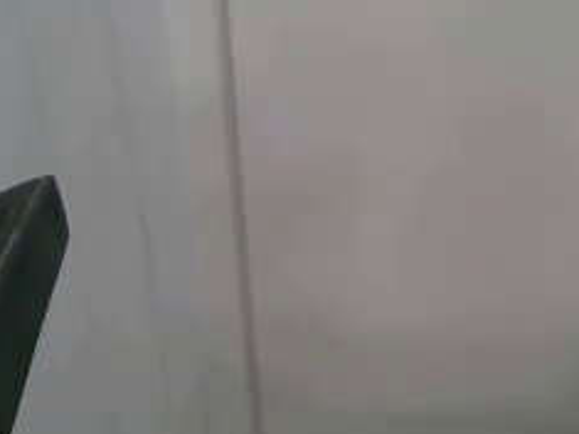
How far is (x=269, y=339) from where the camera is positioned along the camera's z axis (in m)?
0.67

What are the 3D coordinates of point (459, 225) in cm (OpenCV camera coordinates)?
(12.9, 0.7, 60.7)

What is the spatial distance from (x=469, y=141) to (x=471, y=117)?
0.02 m

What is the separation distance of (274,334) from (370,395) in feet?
0.37

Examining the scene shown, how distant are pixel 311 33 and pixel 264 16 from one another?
32 mm

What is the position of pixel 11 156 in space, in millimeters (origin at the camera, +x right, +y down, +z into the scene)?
(-95, -20, 278)

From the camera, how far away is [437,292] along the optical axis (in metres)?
0.64

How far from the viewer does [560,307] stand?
647 millimetres

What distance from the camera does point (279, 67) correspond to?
0.55m

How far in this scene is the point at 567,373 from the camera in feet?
2.24

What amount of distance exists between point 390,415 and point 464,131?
0.29 meters

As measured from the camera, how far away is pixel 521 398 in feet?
2.31

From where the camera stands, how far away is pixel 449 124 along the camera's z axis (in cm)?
56.1

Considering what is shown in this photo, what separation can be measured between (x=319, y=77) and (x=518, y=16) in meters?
0.14

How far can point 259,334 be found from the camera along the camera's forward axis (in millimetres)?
668

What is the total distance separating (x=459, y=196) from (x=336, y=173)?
93 mm

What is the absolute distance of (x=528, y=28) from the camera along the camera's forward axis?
1.704 ft

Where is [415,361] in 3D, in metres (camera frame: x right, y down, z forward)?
(0.108, 0.124, 0.682)
